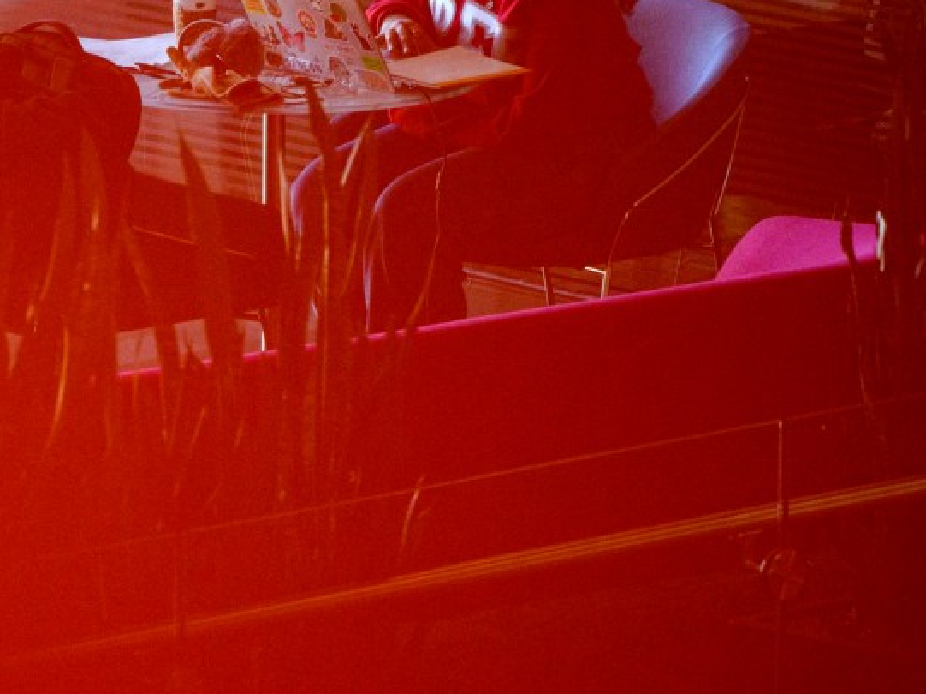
- The laptop @ (339, 29) is how far from pixel (676, 146)? (Unit: m) Answer in JSON.
- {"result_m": 0.65}
- Tell which is farther away: pixel (762, 554) or pixel (676, 146). Answer in JSON.
- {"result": "pixel (676, 146)"}
- depth from camera for the laptop @ (339, 29)
(Unit: m) Answer in JSON.
- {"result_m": 4.09}
- What's the camera depth reading for the dark trousers @ (439, 216)? (Unit: m) Answer in JSON.
- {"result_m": 4.15}
- Could you estimate how far the paper on desk @ (451, 67) is from the camera? (Unit: m) Answer in JSON.
- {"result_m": 4.21}
- How far away does pixel (560, 127) sit from the point where this was shot? (Unit: m) Answer in JSON.
- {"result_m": 4.37}
- Compute the depth of pixel (480, 206) in camera coordinates. (Unit: m) Answer in JSON.
- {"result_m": 4.35}
